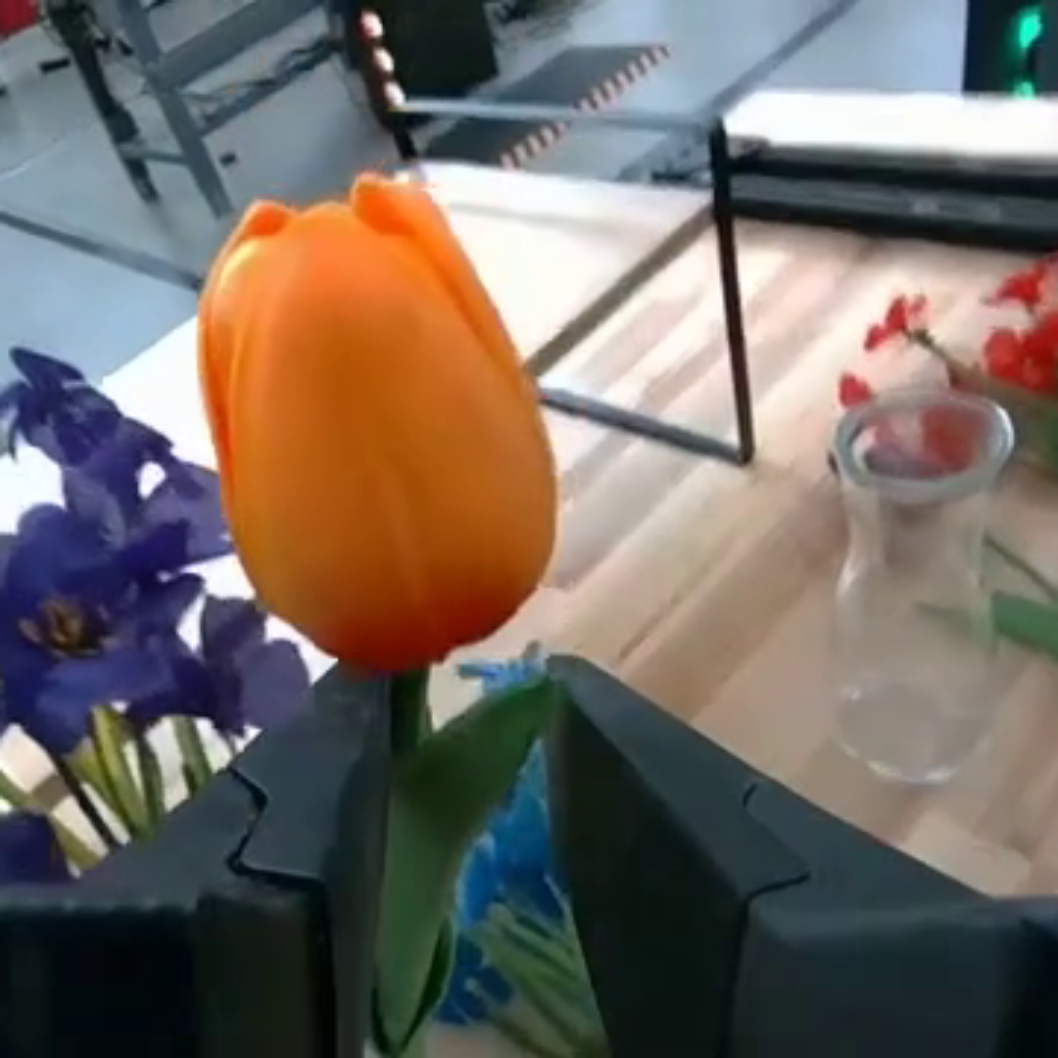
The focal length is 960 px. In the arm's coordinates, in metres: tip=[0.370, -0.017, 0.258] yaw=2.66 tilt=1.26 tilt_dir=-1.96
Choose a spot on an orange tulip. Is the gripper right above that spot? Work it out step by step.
Orange tulip: at (380, 415)
Spot straight below the gripper: (479, 702)
Offset right in the image ≈ 0.001 m
Offset up in the image ≈ -0.005 m, ignoring height (the point only appears above the landing spot because of the viewpoint)
Image right, in the arm's axes = (cos(yaw), sin(yaw)) = (cos(2.66), sin(2.66)) = (-0.886, 0.463)
Image up, in the arm's axes = (-sin(yaw), cos(yaw)) = (-0.463, -0.886)
Move = offset right × image right + offset up × image up = 0.001 × (-0.886, 0.463) + (-0.005) × (-0.463, -0.886) = (0.001, 0.005) m
Target = tip + move = (0.370, -0.017) + (0.001, 0.005) = (0.371, -0.012) m
Distance to move = √(0.001² + 0.005²) = 0.005 m
Lined up (within 0.02 m)? 0.005 < 0.02, so yes
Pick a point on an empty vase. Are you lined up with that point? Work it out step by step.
Empty vase: at (912, 574)
Spot straight below the gripper: (479, 702)
Offset right in the image ≈ 0.114 m
Offset up in the image ≈ 0.150 m
Image right, in the arm's axes = (cos(yaw), sin(yaw)) = (cos(2.66), sin(2.66)) = (-0.886, 0.463)
Image up, in the arm's axes = (-sin(yaw), cos(yaw)) = (-0.463, -0.886)
Move = offset right × image right + offset up × image up = 0.114 × (-0.886, 0.463) + 0.150 × (-0.463, -0.886) = (-0.170, -0.080) m
Target = tip + move = (0.370, -0.017) + (-0.170, -0.080) = (0.200, -0.097) m
Distance to move = √((-0.170)² + (-0.080)²) = 0.188 m
Lined up (within 0.02 m)? 0.188 ≥ 0.02, so no
